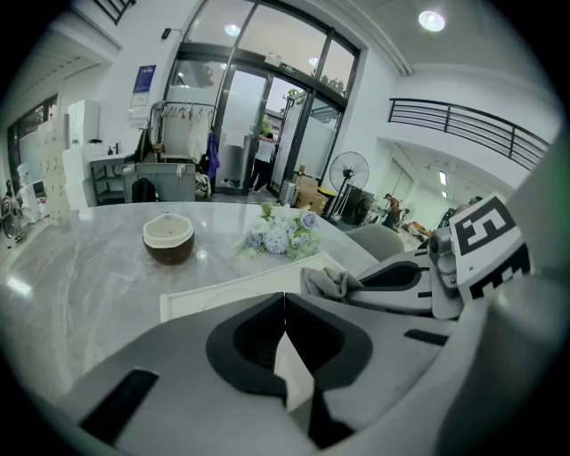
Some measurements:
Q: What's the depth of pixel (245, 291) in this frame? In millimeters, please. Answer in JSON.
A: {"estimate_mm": 143}
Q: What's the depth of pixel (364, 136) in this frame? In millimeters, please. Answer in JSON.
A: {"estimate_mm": 2571}
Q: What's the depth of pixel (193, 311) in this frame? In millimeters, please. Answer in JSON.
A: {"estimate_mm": 104}
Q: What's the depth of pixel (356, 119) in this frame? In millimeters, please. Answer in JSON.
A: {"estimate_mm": 2326}
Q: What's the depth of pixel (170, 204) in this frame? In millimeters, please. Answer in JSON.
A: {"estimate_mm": 391}
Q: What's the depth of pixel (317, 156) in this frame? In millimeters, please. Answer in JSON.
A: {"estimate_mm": 2876}
